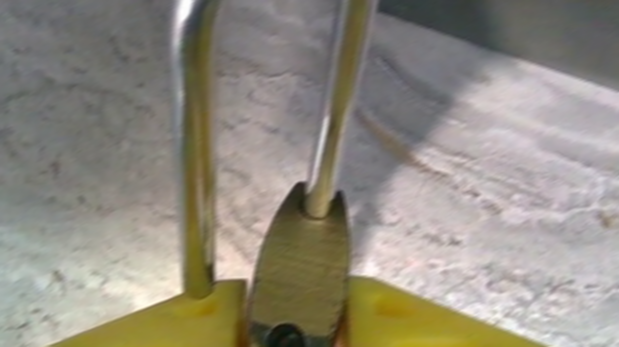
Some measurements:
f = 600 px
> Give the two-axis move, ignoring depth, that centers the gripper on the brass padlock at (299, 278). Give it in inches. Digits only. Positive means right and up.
(+0.1, +0.5)
